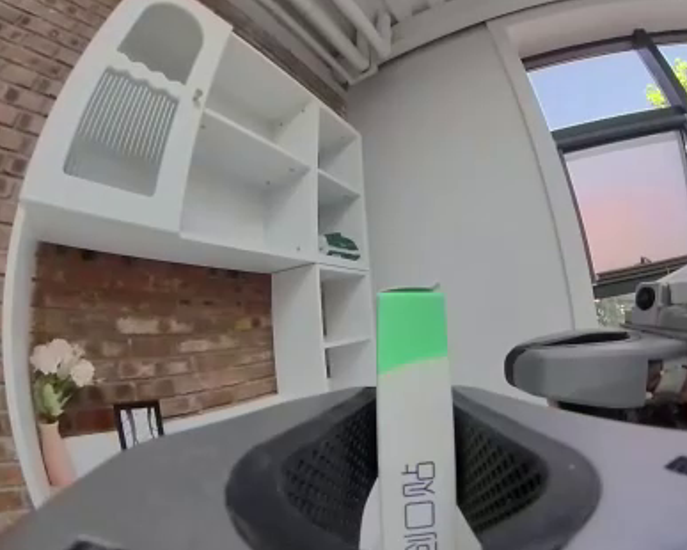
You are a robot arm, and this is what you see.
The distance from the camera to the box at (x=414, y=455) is 83 mm.
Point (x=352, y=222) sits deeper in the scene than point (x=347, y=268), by 155 mm.
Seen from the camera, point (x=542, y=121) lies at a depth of 924 mm.
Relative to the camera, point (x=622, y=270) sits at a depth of 868 mm.
